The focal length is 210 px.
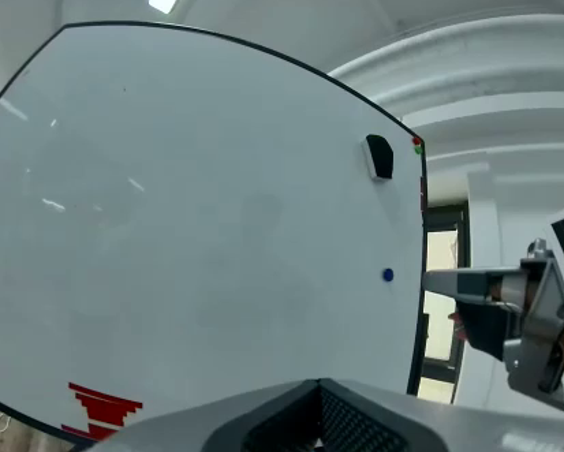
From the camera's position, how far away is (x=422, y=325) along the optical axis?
411 mm

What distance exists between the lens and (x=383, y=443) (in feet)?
0.129

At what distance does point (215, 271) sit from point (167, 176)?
175 mm

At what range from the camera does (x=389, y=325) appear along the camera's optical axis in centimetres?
38.5

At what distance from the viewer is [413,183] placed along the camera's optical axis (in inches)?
20.67

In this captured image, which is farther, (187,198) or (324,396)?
(187,198)

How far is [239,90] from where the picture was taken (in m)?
0.423

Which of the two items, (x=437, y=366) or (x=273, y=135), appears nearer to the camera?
(x=273, y=135)

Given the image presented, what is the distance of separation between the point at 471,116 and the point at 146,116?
1.082 metres

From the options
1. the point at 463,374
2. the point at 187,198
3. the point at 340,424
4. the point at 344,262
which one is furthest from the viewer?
the point at 463,374

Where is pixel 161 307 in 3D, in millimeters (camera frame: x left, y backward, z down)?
(184, -275, 114)

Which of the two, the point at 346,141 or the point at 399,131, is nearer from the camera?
the point at 346,141

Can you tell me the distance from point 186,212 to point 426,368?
1226 mm

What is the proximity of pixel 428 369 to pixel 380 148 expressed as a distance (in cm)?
107.4

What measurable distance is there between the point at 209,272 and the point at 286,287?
12.8 cm

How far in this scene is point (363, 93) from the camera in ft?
2.570

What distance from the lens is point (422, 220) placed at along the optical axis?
504 millimetres

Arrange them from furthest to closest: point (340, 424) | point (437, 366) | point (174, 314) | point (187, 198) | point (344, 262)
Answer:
point (437, 366) > point (344, 262) > point (187, 198) > point (174, 314) > point (340, 424)

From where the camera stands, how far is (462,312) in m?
0.156

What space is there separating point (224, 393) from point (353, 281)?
31.2 centimetres

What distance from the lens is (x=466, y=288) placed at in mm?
130

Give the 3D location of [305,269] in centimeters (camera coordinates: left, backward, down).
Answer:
(-4.1, -35.9, 7.7)

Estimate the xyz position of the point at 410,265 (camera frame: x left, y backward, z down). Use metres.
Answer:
(-0.319, -0.447, 0.089)
